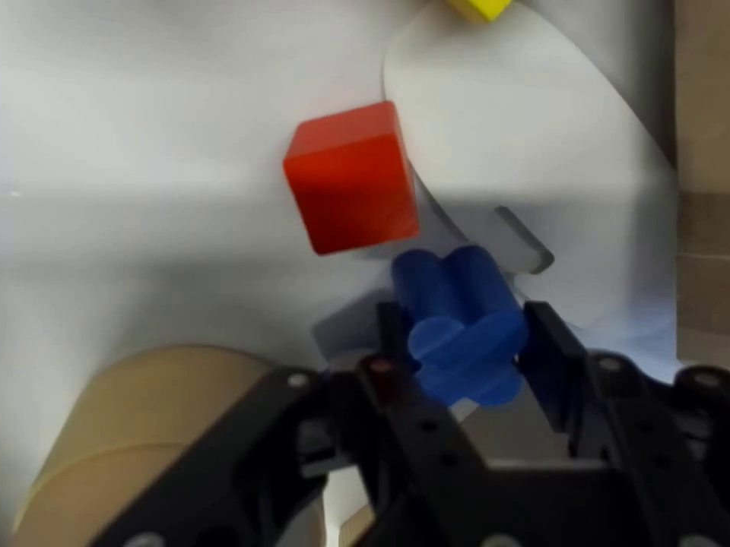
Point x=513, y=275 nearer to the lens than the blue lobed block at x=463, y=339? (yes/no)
no

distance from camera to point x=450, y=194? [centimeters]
17.5cm

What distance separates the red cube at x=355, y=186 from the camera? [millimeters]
138mm

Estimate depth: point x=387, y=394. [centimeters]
11.2cm

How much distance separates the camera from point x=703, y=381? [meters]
0.118m

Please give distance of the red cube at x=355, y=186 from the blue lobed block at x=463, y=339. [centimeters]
5.2cm

